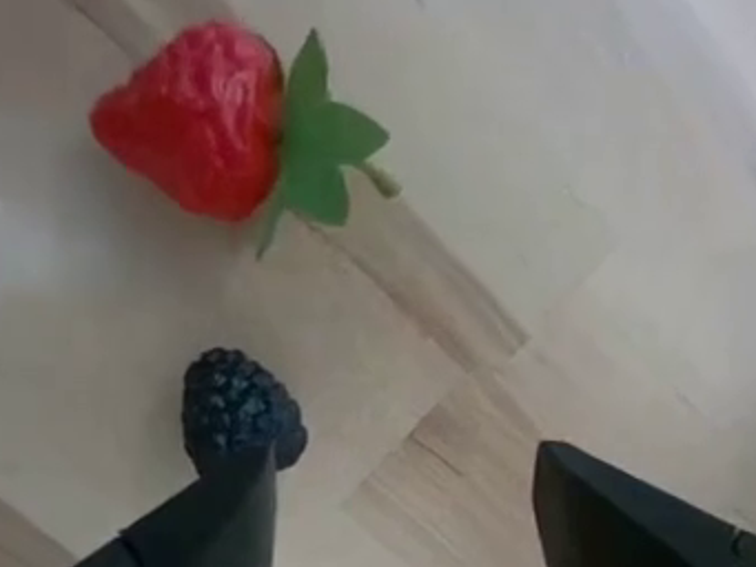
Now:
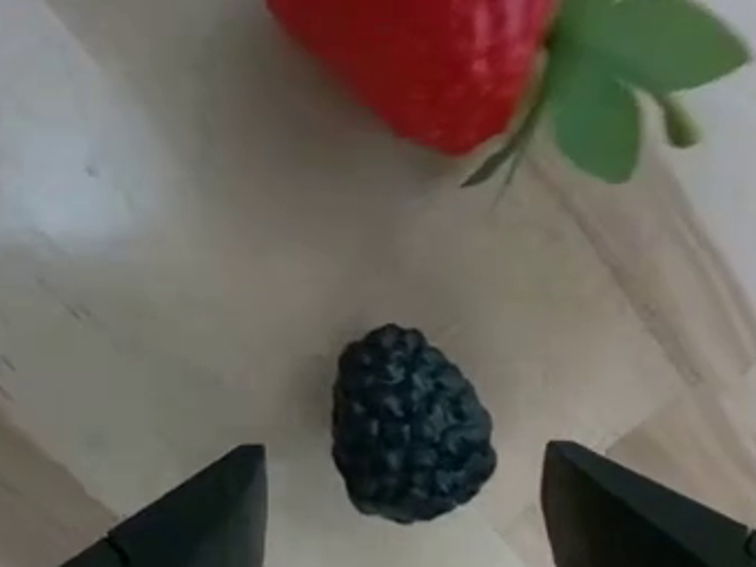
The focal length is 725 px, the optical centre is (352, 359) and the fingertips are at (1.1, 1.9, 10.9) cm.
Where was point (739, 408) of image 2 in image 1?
[510, 382]
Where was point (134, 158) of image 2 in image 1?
[18, 252]
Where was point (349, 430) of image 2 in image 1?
[191, 425]
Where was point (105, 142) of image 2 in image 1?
out of view
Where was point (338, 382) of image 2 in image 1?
[185, 394]
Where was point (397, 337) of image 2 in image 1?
[221, 355]
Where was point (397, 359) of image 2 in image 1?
[221, 370]
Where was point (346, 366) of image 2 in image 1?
[188, 381]
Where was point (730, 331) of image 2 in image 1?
[491, 327]
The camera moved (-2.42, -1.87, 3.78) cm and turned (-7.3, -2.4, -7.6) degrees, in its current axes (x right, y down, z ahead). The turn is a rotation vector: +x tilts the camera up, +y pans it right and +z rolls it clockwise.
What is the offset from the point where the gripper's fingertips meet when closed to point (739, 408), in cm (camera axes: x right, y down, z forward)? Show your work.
In image 1: (510, 382)
Lens distortion: small
Corrected for the turn = (510, 382) rotated by (7.3, 2.4, 7.6) degrees = (544, 312)
Parallax in x = 544 - 739 = -195 px
Pixels from centre = 544 - 352 = 192 px
Depth = (focal length * move right - pixels from centre * move ahead) / parallax = (725 * (-2.42) - 192 * 3.78) / (-195) = (-1754.5 - 725.76) / (-195) = -2480.26 / (-195) = 12.7 cm
Right of the camera = (x - centre x) * depth / focal length = (739 - 352) * 12.7 / 725 = 6.8 cm
Down from the camera = (y - centre y) * depth / focal length = (408 - 359) * 12.7 / 725 = 0.9 cm
From the fingertips = (right, down, depth) - fingertips = (6.8, 0.9, 12.7) - (1.1, 1.9, 10.9) = (5.7, -1.0, 1.8) cm
Between the fingers? no
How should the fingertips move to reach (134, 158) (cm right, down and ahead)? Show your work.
In image 1: (18, 252)
Lens distortion: small
Corrected for the turn = (18, 252) rotated by (7.3, 2.4, 7.6) degrees = (68, 116)
Parallax in x = 68 - 134 = -66 px
Pixels from centre = 68 - 352 = -284 px
Depth = (focal length * move right - pixels from centre * move ahead) / parallax = (725 * (-2.42) - (-284) * 3.78) / (-66) = (-1754.5 - (-1073.52)) / (-66) = -680.98 / (-66) = 10.3 cm
Right of the camera = (x - centre x) * depth / focal length = (134 - 352) * 10.3 / 725 = -3.1 cm
Down from the camera = (y - centre y) * depth / focal length = (158 - 359) * 10.3 / 725 = -2.9 cm
From the fingertips = (right, down, depth) - fingertips = (-3.1, -2.9, 10.3) - (1.1, 1.9, 10.9) = (-4.2, -4.8, -0.6) cm
Between the fingers? no
